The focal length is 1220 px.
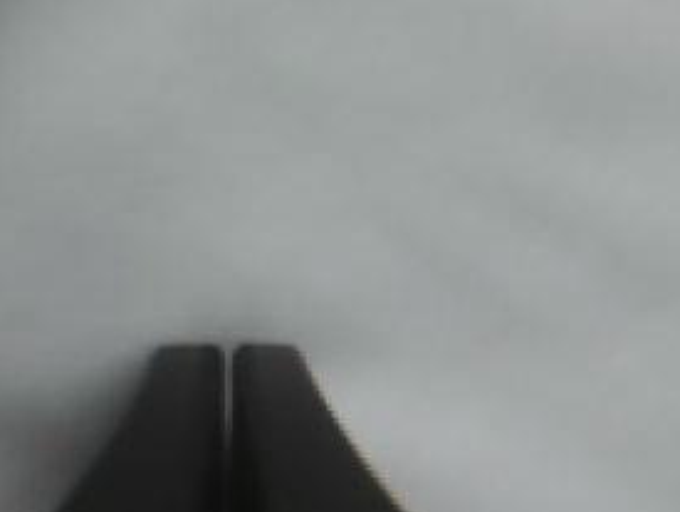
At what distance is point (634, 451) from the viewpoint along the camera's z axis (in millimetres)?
144

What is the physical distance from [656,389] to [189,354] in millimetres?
60

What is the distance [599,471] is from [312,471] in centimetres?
5.8

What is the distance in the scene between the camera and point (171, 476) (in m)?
0.092

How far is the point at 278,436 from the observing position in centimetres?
9.9

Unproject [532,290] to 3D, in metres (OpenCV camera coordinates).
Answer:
(0.021, 0.004, 0.142)

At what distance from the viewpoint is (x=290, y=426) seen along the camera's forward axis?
0.328 feet

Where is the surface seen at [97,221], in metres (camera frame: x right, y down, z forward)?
(-0.025, -0.003, 0.125)

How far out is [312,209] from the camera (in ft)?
0.441

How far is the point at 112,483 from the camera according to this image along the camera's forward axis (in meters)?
0.090

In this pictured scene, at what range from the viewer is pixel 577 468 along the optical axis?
0.142m

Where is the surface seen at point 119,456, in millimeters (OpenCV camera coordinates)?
(-17, 15, 94)

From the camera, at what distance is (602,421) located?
0.143 metres

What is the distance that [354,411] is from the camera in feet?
0.438
